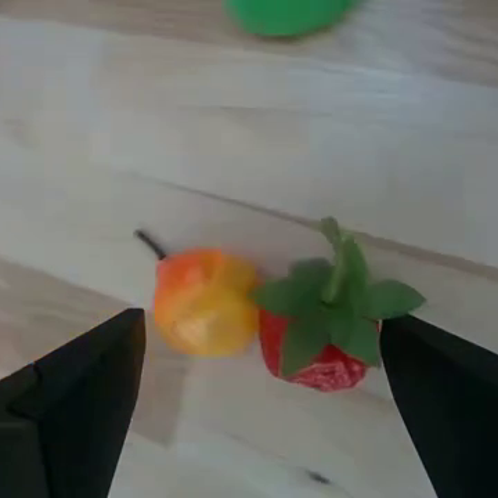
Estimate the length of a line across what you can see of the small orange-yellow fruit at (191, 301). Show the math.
Real span ≈ 3.1 cm
Edges: (179, 352), (205, 247)
Apparent span = sqrt((205 - 179)^2 + (352 - 247)^2) = 108 px
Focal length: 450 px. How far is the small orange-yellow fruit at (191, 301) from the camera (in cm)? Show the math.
Distance = focal length * real span / apparent span = 450 * 3.1 / 108 = 12.9 cm
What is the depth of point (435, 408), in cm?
8.3
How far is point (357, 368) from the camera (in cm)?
11.9
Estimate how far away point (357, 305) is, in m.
0.12
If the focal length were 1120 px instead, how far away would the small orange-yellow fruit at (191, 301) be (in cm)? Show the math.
Distance = focal length * real span / apparent span = 1120 * 3.1 / 108 = 32.1 cm
